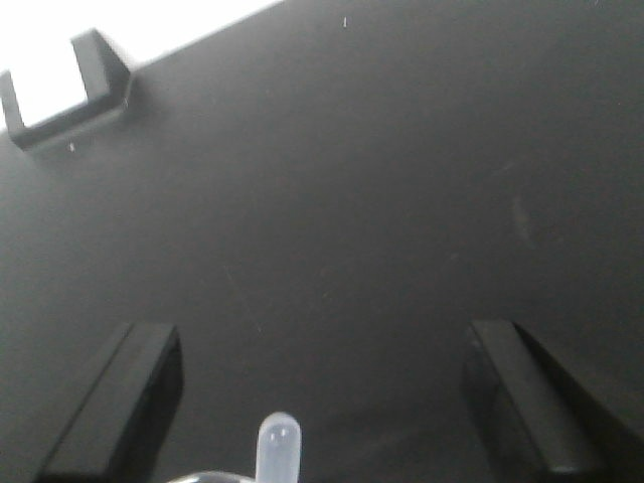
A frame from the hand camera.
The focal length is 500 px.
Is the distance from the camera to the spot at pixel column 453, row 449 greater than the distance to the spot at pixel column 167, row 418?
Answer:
Yes
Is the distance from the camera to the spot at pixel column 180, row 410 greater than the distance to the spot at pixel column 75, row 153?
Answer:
No
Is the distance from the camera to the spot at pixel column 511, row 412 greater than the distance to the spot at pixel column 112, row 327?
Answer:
No
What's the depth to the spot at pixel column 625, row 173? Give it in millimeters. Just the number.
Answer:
283
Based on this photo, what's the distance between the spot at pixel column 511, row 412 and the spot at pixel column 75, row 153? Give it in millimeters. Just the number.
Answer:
562
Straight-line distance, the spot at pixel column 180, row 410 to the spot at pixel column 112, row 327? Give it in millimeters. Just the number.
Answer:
101
